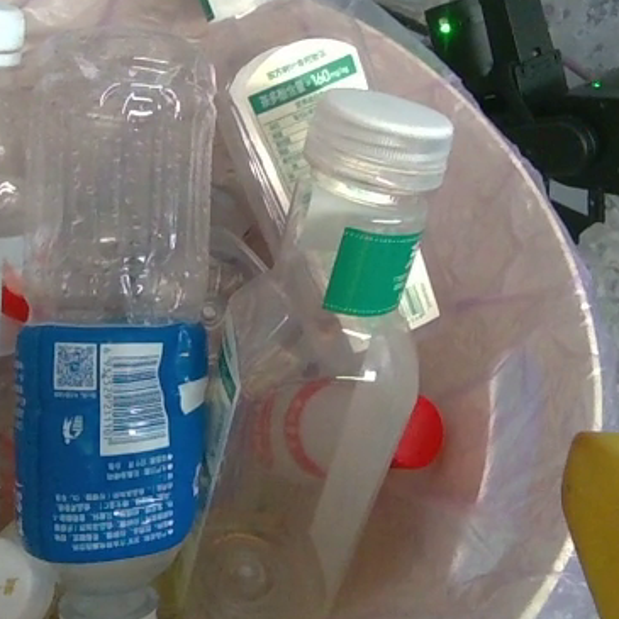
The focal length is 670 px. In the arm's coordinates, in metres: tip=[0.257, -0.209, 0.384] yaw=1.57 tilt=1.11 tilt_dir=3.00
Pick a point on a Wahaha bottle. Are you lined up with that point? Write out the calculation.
Wahaha bottle: at (117, 255)
Spot straight below the gripper: (133, 604)
Error right in the picture: about -0.020 m
Error up in the picture: about 0.100 m
Picture right, in the arm's axes = (cos(yaw), sin(yaw)) = (cos(1.57), sin(1.57)) = (0.001, 1.000)
Picture up, in the arm's axes = (-sin(yaw), cos(yaw)) = (-1.000, 0.001)
Move = error right * picture right + error up * picture up = -0.020 * (0.001, 1.000) + 0.100 * (-1.000, 0.001) = (-0.100, -0.020) m
Target = tip + move = (0.257, -0.209) + (-0.100, -0.020) = (0.157, -0.229) m
Distance to move = sqrt((-0.100)^2 + (-0.020)^2) = 0.102 m
Lined up (within 0.02 m)? 0.102 >= 0.02, so no
